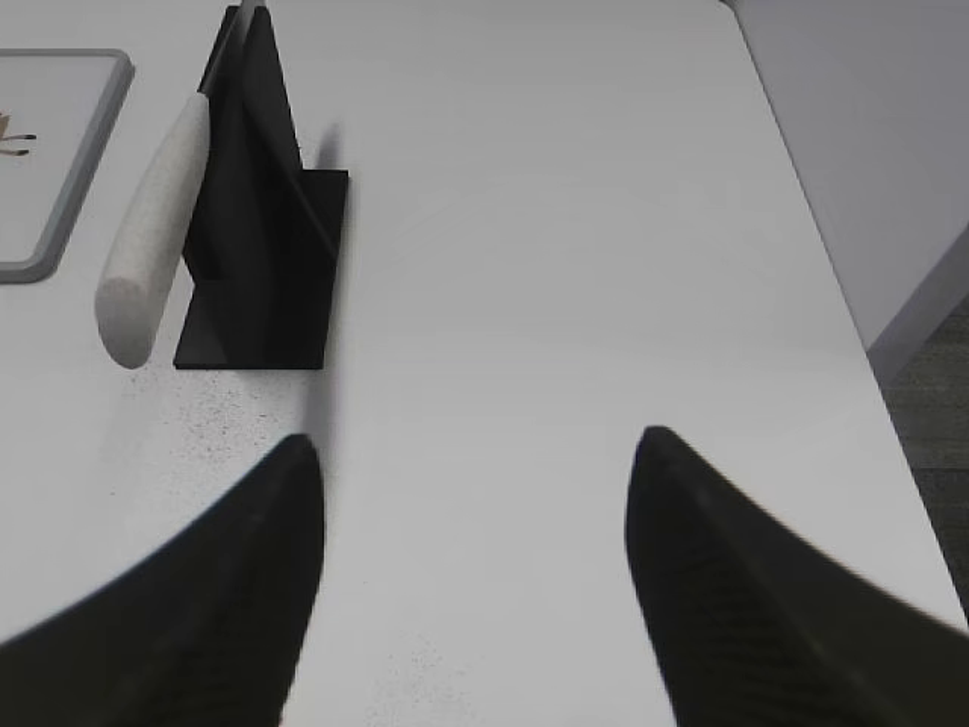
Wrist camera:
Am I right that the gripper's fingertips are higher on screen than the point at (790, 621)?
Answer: yes
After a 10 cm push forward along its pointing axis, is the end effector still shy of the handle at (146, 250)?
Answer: yes
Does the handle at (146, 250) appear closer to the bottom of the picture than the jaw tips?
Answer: no
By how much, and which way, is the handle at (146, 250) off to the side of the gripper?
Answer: 4.3 in left
